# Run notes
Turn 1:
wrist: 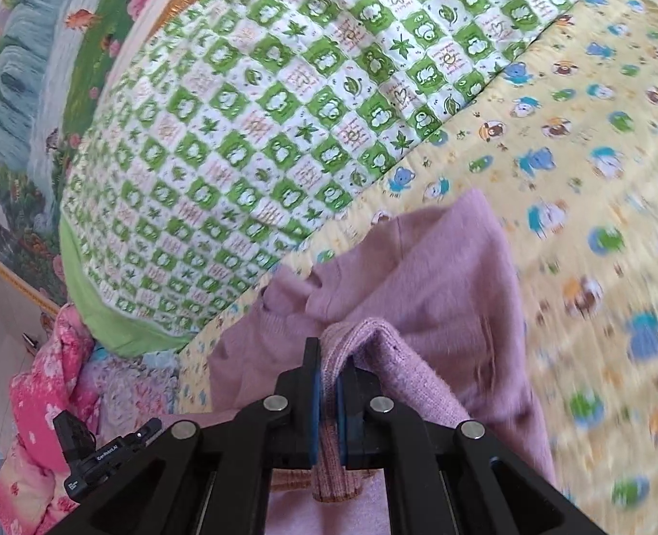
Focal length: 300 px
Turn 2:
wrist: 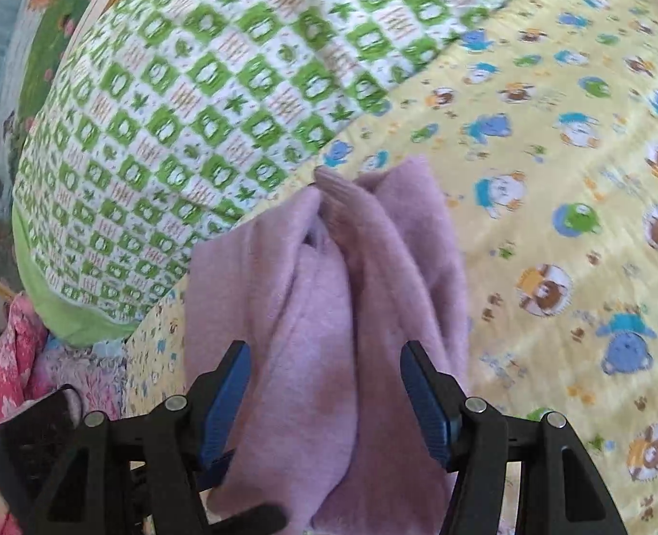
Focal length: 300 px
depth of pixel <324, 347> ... 0.154 m
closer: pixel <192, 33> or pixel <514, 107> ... pixel <514, 107>
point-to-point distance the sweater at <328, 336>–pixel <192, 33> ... 0.335 m
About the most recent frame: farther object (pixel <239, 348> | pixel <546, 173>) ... pixel <546, 173>
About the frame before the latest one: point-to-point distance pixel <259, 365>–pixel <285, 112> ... 0.326 m
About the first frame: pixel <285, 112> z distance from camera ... 0.321 m
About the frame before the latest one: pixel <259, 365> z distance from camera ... 0.375 m
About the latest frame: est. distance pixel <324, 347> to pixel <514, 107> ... 0.220 m
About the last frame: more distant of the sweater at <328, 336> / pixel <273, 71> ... pixel <273, 71>
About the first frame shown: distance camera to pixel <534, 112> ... 0.219 m
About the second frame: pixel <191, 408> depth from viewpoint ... 0.073 m
